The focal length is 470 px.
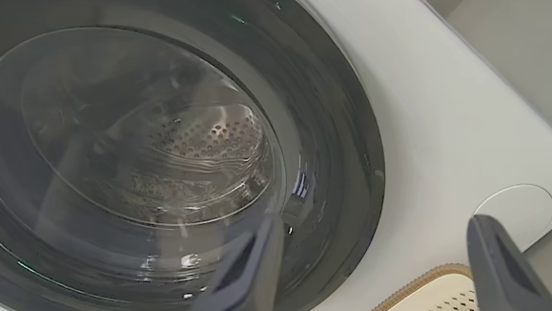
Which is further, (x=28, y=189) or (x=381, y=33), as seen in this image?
(x=28, y=189)

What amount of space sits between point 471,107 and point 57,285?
47.3 cm

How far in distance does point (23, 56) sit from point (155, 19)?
128mm

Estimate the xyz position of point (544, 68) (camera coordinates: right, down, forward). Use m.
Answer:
(0.442, -0.145, 0.722)

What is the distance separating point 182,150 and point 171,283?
0.157m

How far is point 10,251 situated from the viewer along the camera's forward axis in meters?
0.528

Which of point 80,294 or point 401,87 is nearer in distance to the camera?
point 401,87

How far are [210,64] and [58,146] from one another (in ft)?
0.630

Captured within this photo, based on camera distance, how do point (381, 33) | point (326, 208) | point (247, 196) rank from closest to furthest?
point (381, 33)
point (326, 208)
point (247, 196)

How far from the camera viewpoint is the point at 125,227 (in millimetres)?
563

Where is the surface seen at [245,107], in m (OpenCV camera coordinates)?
(-0.028, -0.046, 0.466)

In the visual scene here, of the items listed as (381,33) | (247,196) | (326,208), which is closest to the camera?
(381,33)

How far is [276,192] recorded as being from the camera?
0.499 metres

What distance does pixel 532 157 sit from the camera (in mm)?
463

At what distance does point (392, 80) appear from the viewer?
418 mm

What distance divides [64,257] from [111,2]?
0.996ft

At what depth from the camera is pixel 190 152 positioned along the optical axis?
51.6 centimetres

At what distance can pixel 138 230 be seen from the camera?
563 millimetres

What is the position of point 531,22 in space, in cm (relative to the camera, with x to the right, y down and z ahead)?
(47.1, -24.8, 81.3)

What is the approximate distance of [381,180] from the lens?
422 mm

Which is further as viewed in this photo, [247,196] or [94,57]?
[247,196]

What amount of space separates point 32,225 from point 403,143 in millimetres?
388

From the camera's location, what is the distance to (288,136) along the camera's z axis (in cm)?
43.3
